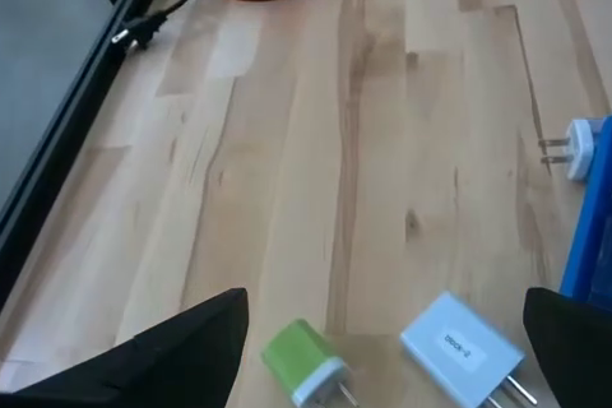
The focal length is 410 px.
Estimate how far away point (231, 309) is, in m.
0.093
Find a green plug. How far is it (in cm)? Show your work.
Pixel: (304, 362)
Opposite edges: (288, 395), (335, 355)
Apparent size = sqrt((335 - 288)^2 + (395 - 355)^2) = 62 px
Actual size: about 2.8 cm
Distance = focal length * actual size / apparent size = 410 * 2.8 / 62 = 18.5 cm
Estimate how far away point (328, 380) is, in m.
0.193
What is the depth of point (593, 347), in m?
0.081
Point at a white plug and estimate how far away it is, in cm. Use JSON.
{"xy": [579, 144], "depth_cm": 22.4}
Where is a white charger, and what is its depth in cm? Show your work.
Pixel: (459, 348)
Opposite edges: (446, 392), (501, 337)
Apparent size = sqrt((501 - 446)^2 + (392 - 337)^2) = 78 px
Actual size: about 3.5 cm
Distance = focal length * actual size / apparent size = 410 * 3.5 / 78 = 18.4 cm
